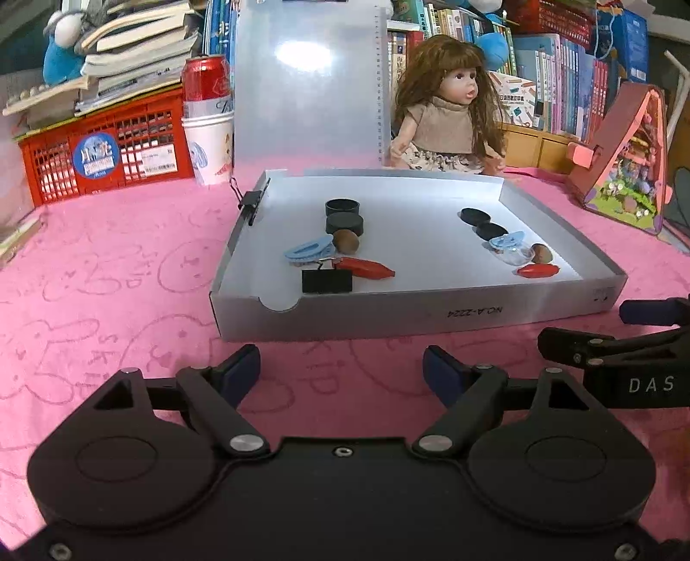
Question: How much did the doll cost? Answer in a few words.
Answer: Can't tell from the photo

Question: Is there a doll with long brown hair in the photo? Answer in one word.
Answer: Yes

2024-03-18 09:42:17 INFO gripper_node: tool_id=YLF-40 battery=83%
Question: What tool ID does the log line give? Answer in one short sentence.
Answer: The tool ID is YLF-40.

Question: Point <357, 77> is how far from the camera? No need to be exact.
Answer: 0.41 m

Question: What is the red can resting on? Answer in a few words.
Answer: On a white paper cup

